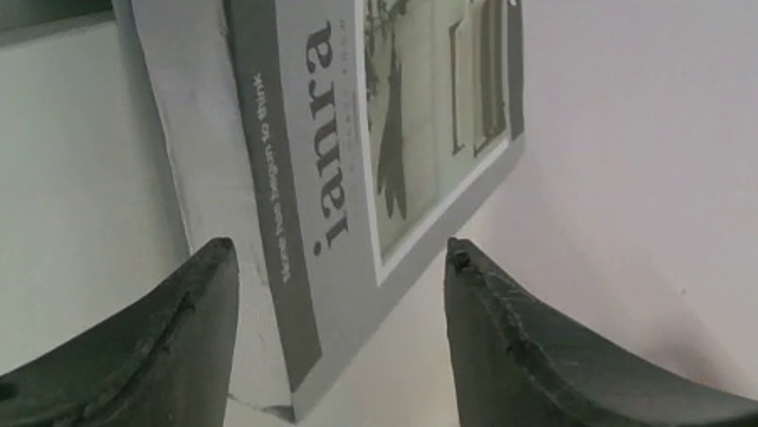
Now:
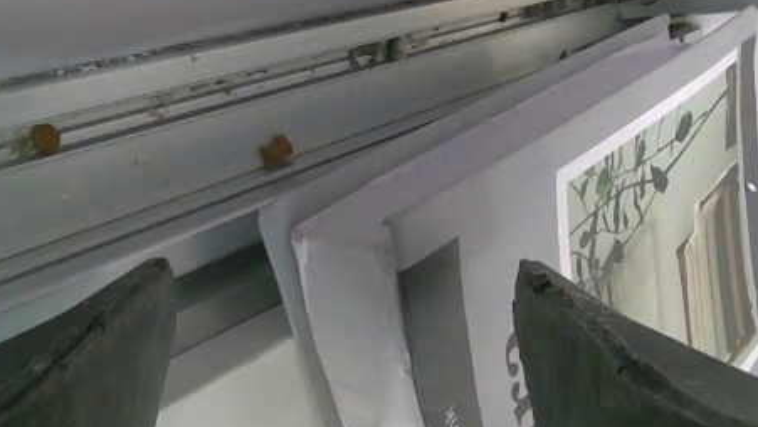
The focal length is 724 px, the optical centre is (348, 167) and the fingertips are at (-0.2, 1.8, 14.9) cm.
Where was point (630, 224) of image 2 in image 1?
out of view
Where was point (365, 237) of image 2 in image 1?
out of view
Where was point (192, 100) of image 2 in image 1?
out of view
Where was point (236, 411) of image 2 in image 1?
[47, 78]
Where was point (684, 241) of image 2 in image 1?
[456, 23]
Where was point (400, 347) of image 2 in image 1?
[218, 12]
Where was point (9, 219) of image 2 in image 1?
out of view
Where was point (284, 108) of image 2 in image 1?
out of view
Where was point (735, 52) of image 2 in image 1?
out of view
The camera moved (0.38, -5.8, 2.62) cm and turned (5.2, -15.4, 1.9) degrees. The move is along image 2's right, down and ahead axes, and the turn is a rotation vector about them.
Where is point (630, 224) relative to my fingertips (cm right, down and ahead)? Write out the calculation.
Match in image 1: out of view, so can't triangulate
Estimated depth ≈ 20.5 cm
Right of the camera = (x − centre x) × depth ÷ focal length = (630 − 348) × 20.5 ÷ 724 = 8.0 cm
Down from the camera = (y − centre y) × depth ÷ focal length = (224 − 167) × 20.5 ÷ 724 = 1.6 cm
Offset = (right, down, depth) − fingertips = (8.0, 1.6, 20.5) − (-0.2, 1.8, 14.9) = (8.2, -0.2, 5.6) cm
Would the fingertips close on that exact spot? no
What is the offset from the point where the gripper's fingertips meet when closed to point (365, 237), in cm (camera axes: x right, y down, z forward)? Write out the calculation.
Match in image 1: out of view, so can't triangulate
Estimated depth ≈ 13.9 cm
Right of the camera = (x − centre x) × depth ÷ focal length = (365 − 348) × 13.9 ÷ 724 = 0.3 cm
Down from the camera = (y − centre y) × depth ÷ focal length = (237 − 167) × 13.9 ÷ 724 = 1.3 cm
Offset = (right, down, depth) − fingertips = (0.3, 1.3, 13.9) − (-0.2, 1.8, 14.9) = (0.5, -0.5, -1.0) cm
Would the fingertips close on that exact spot? maybe
